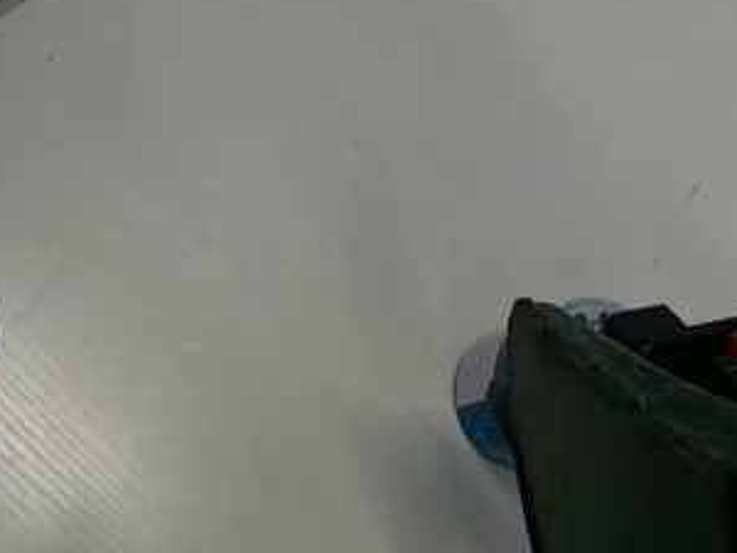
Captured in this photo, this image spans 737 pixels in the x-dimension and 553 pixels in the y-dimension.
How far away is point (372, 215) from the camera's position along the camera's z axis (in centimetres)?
45.8

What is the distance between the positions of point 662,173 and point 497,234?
4.49 inches

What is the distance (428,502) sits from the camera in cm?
43.1

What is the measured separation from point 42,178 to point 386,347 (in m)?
0.170

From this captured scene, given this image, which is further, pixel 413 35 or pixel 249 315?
pixel 413 35

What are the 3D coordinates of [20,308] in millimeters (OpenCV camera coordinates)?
(-142, 13, 384)

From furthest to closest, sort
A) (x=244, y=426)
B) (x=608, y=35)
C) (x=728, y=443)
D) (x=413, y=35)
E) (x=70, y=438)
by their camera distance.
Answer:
(x=608, y=35) > (x=413, y=35) > (x=244, y=426) > (x=70, y=438) > (x=728, y=443)

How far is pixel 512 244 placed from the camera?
484mm

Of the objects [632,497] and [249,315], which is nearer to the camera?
[632,497]

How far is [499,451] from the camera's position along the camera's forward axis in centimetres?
43.7

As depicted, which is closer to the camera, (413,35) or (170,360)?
(170,360)

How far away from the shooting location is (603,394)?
109 millimetres

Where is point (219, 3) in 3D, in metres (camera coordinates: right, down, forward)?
(-0.072, -0.132, 0.457)

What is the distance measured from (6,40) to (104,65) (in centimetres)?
4.4

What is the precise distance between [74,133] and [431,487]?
220 mm

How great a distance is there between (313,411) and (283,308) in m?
0.047

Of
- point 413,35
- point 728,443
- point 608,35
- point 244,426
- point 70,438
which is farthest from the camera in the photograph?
point 608,35

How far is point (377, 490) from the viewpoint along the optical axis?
42.4 cm

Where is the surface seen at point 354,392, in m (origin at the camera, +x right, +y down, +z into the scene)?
(-0.007, 0.050, 0.431)

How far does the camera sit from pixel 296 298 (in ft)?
1.418

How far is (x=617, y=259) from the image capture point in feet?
1.660

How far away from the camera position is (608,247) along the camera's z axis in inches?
19.92

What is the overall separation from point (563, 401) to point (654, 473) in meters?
0.028
